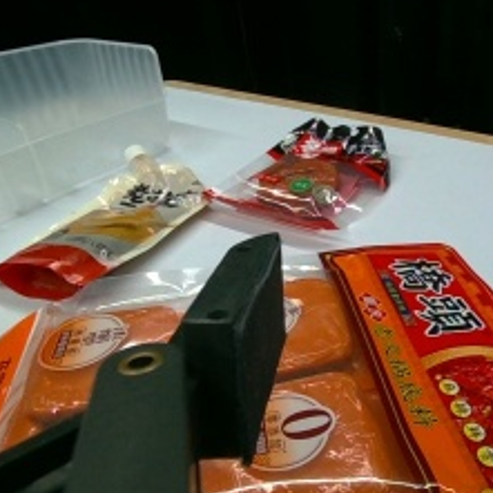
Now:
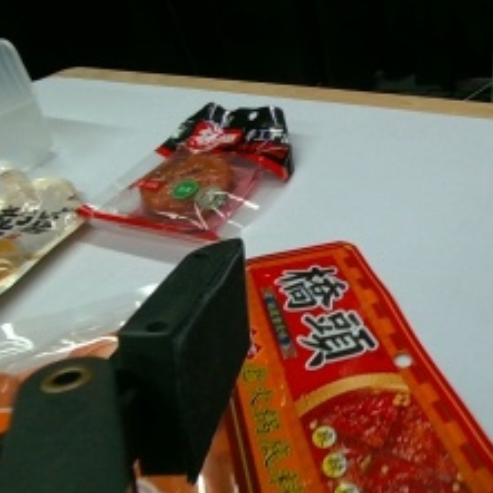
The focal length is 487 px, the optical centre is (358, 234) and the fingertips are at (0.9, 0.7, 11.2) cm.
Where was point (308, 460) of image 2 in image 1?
[439, 402]
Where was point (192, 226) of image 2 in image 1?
[308, 216]
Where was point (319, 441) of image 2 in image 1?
[445, 389]
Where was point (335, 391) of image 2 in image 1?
[453, 355]
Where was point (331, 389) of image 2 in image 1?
[449, 353]
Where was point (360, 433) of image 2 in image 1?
[479, 388]
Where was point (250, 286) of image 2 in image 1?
[369, 267]
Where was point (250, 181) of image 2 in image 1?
[353, 187]
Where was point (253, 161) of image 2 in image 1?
[356, 170]
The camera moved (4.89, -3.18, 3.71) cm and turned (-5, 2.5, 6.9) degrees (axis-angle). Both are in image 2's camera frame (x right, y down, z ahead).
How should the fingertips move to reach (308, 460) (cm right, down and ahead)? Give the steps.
Match in image 1: (439, 402)
Lens distortion: small
Corrected for the turn = (439, 402) rotated by (5, -2.5, -6.9) degrees = (432, 346)
Shift in x = 432 − 308 = 124 px
Pixels from centre = 432 − 358 = 74 px
Depth = (focal length × move right − pixels from centre × move ahead) / shift = (487 × 4.89 − 74 × 3.71) / 124 = (2381.43 − 274.54) / 124 = 2106.89 / 124 = 17.0 cm
Right of the camera = (x − centre x) × depth / focal length = (308 − 358) × 17.0 / 487 = -1.7 cm
Down from the camera = (y − centre y) × depth / focal length = (460 − 234) × 17.0 / 487 = 7.9 cm
From the fingertips = (right, down, depth) − fingertips = (-1.7, 7.9, 17.0) − (0.9, 0.7, 11.2) = (-2.6, 7.2, 5.8) cm
Would closing now pinch that exact spot? no
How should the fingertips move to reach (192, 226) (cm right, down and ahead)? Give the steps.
Match in image 1: (308, 216)
Lens distortion: small
Corrected for the turn = (308, 216) rotated by (5, -2.5, -6.9) degrees = (282, 181)
Shift in x = 282 − 192 = 90 px
Pixels from centre = 282 − 358 = -76 px
Depth = (focal length × move right − pixels from centre × move ahead) / shift = (487 × 4.89 − (-76) × 3.71) / 90 = (2381.43 − (-281.96)) / 90 = 2663.39 / 90 = 29.6 cm
Right of the camera = (x − centre x) × depth / focal length = (192 − 358) × 29.6 / 487 = -10.1 cm
Down from the camera = (y − centre y) × depth / focal length = (226 − 234) × 29.6 / 487 = -0.5 cm
From the fingertips = (right, down, depth) − fingertips = (-10.1, -0.5, 29.6) − (0.9, 0.7, 11.2) = (-11.0, -1.2, 18.4) cm
Would closing now pinch that exact spot? no
